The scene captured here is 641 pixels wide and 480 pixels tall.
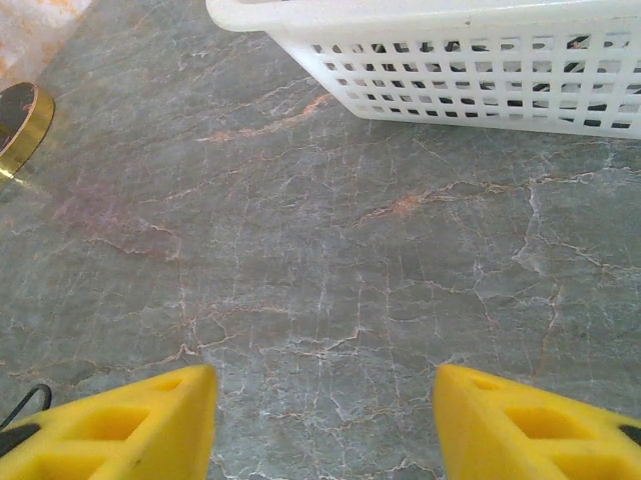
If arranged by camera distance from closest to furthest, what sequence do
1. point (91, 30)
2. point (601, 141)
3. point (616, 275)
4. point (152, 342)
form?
point (616, 275)
point (601, 141)
point (152, 342)
point (91, 30)

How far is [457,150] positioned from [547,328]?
4.10 inches

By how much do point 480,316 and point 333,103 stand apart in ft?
0.568

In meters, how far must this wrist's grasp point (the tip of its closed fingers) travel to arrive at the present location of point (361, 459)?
0.095

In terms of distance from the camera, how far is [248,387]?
0.199 meters

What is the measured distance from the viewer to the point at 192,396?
0.257 ft

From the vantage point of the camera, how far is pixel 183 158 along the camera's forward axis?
1.011 feet

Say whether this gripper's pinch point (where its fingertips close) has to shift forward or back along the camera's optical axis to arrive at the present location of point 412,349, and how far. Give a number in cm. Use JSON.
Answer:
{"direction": "forward", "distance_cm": 8.5}

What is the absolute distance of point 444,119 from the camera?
8.28 inches

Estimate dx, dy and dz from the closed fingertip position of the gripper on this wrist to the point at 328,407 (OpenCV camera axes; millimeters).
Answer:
(1, 44, 87)

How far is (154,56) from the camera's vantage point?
0.408m

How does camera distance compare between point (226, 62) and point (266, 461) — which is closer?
point (266, 461)

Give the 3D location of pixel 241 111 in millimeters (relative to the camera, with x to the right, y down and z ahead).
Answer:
(-65, -99, 307)

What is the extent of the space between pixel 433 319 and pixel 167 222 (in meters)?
0.197

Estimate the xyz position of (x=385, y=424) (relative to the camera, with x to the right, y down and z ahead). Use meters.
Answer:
(0.026, 0.081, 0.168)

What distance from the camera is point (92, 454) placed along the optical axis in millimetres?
58

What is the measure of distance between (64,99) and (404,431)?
497 mm

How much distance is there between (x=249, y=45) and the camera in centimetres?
34.7

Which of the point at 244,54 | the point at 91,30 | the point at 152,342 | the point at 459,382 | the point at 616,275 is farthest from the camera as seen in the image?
the point at 91,30

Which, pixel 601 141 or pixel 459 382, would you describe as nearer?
pixel 459 382

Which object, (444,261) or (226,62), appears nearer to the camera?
(444,261)

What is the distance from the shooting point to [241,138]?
11.49 inches

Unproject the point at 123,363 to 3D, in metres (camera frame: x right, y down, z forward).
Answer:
(-0.123, 0.078, 0.238)

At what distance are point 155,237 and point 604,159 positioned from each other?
0.273 meters

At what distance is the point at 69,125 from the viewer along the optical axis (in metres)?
0.411

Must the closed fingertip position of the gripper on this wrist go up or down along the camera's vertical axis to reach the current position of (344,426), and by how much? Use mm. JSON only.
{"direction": "down", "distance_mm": 50}

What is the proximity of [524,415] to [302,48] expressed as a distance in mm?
170
